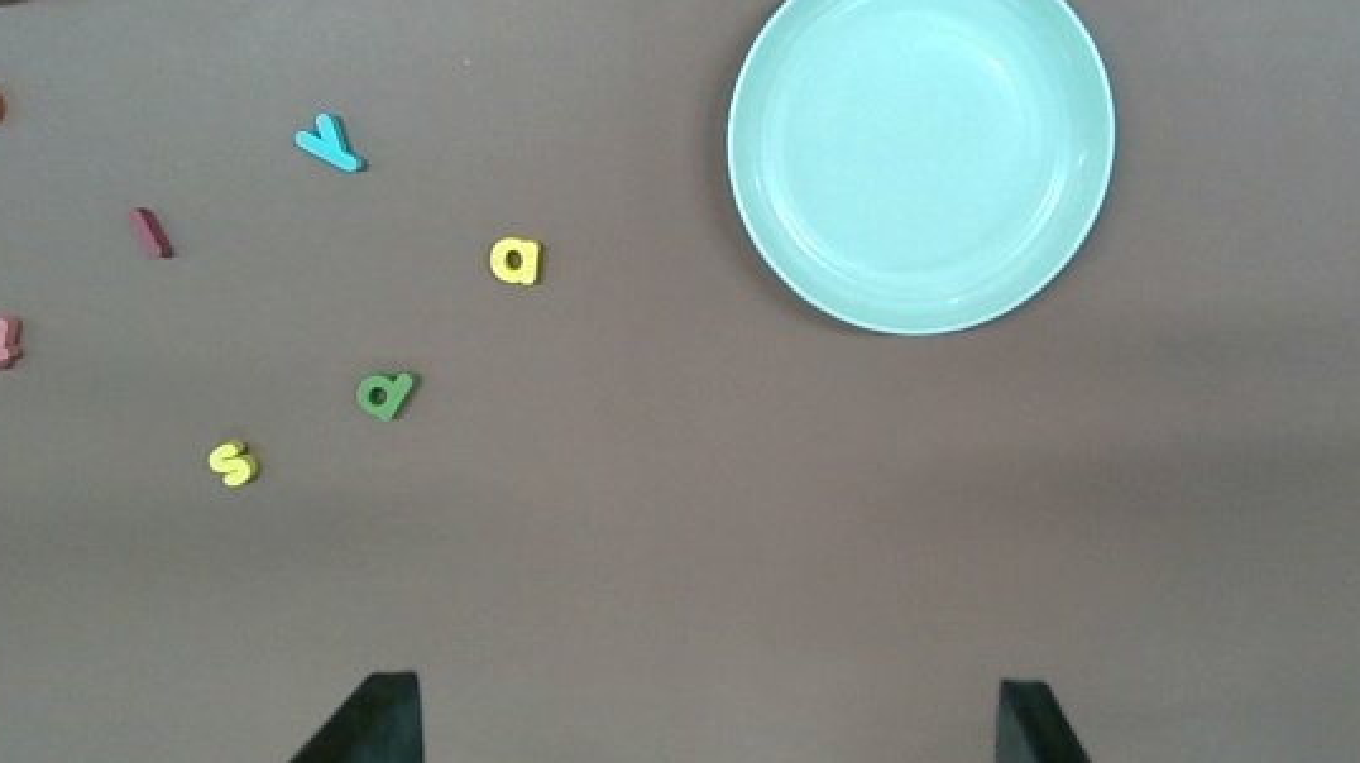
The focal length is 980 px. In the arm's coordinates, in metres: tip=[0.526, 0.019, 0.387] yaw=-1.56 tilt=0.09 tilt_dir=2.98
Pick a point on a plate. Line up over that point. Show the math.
Plate: pixel (918, 145)
Spot straight below the gripper: (766, 308)
Gap right in the image ≈ 0.082 m
Gap up in the image ≈ 0.089 m
Image right, in the arm's axes = (cos(yaw), sin(yaw)) = (cos(-1.56), sin(-1.56)) = (0.011, -1.000)
Image up, in the arm's axes = (-sin(yaw), cos(yaw)) = (1.000, 0.011)
Move = gap right × image right + gap up × image up = 0.082 × (0.011, -1.000) + 0.089 × (1.000, 0.011) = (0.090, -0.081) m
Target = tip + move = (0.526, 0.019) + (0.090, -0.081) = (0.616, -0.062) m
Distance to move = √(0.090² + (-0.081)²) = 0.121 m
Lined up before moving (within 0.02 m)? 0.121 ≥ 0.02, so no
